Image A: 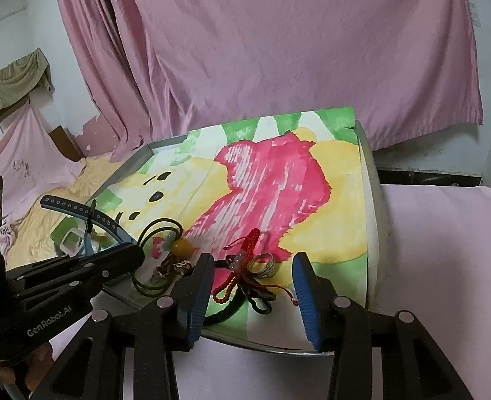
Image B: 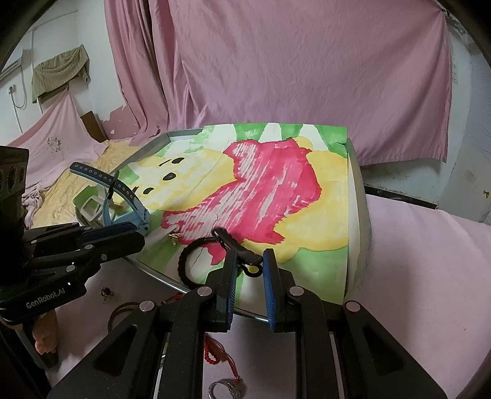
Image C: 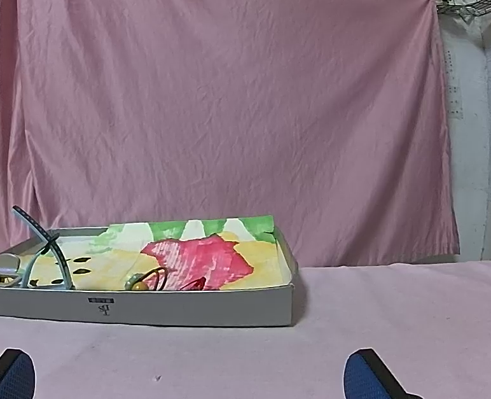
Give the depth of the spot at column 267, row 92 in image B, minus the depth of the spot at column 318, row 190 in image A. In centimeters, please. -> 54.3 cm
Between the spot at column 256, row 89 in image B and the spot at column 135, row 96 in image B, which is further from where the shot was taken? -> the spot at column 135, row 96 in image B
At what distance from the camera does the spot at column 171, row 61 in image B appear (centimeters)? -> 74.9 cm
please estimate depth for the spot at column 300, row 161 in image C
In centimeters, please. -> 117.7 cm
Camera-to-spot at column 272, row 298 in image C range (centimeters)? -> 31.0 cm
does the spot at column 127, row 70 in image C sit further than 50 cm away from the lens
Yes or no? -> yes
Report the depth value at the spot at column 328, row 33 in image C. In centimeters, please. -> 114.0 cm
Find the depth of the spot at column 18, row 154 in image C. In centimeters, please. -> 108.4 cm
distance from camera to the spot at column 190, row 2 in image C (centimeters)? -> 113.7 cm
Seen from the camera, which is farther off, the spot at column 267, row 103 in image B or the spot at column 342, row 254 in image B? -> the spot at column 267, row 103 in image B
